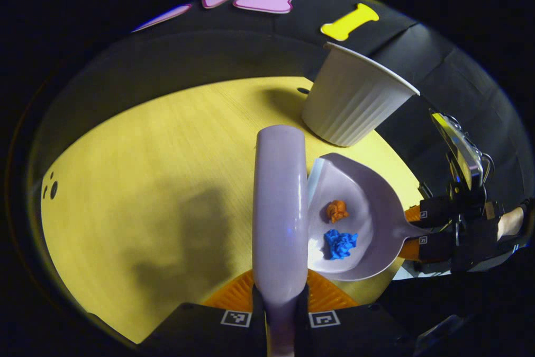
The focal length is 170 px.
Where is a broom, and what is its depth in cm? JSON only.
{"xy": [280, 206], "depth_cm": 10.5}
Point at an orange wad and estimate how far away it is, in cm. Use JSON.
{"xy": [336, 210], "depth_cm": 22.7}
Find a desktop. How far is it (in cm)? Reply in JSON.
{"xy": [152, 175], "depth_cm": 18.8}
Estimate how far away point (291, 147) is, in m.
0.117
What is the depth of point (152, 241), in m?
0.156
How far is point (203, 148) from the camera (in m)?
0.231
